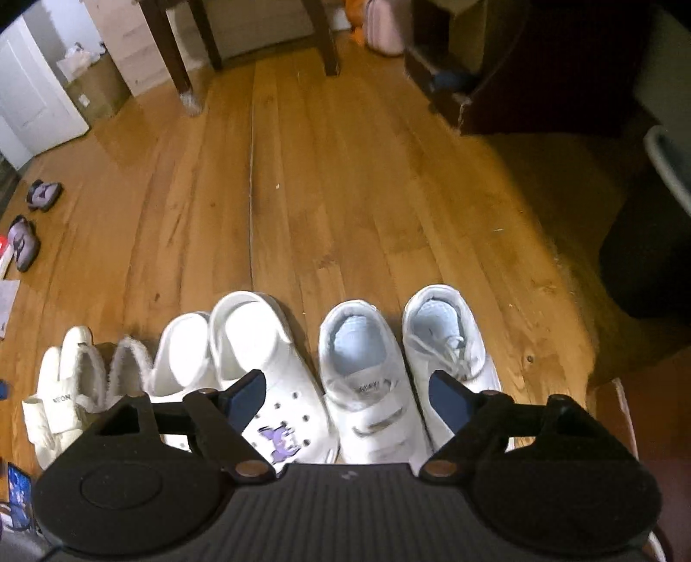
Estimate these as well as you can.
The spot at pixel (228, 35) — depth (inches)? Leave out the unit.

33.8

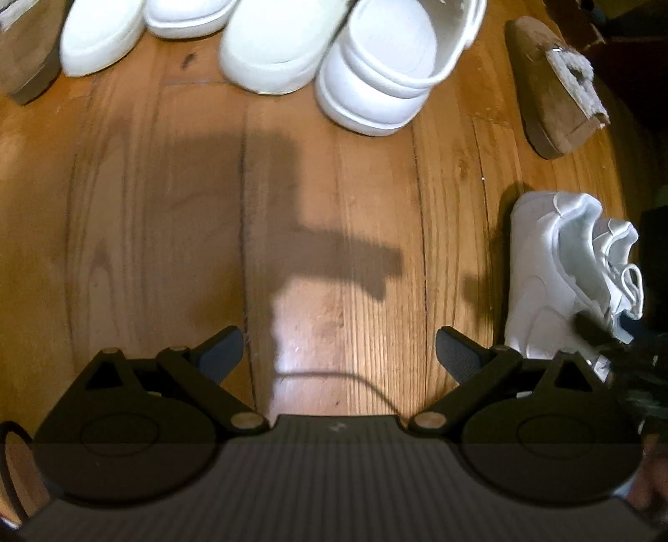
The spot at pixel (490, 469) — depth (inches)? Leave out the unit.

1.7

